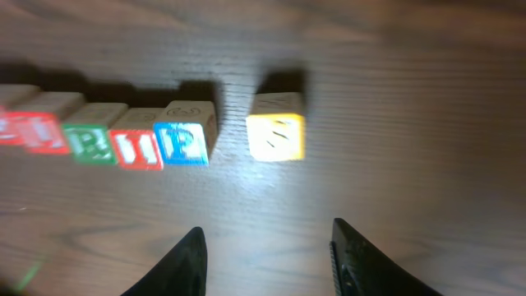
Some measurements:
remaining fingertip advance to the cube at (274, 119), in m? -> That'd be 0.069m.
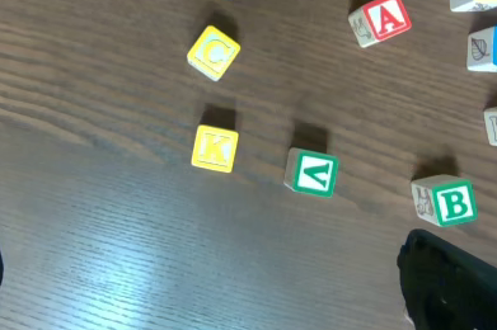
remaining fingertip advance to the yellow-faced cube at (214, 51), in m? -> That'd be 0.221m.
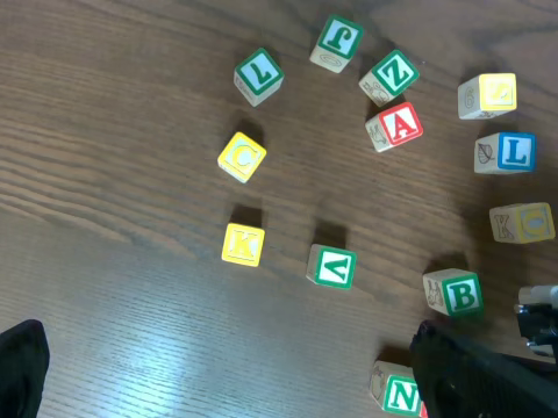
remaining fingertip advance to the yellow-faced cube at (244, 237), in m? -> That'd be 0.191m.
